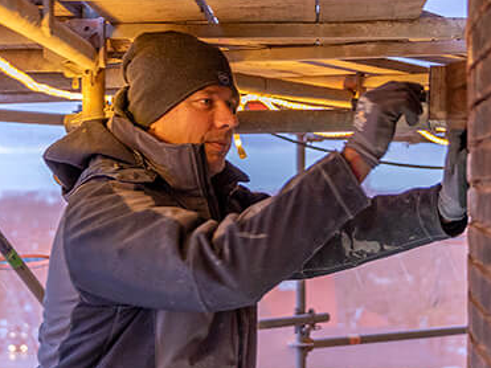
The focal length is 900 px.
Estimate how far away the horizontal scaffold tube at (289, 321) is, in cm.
472.7
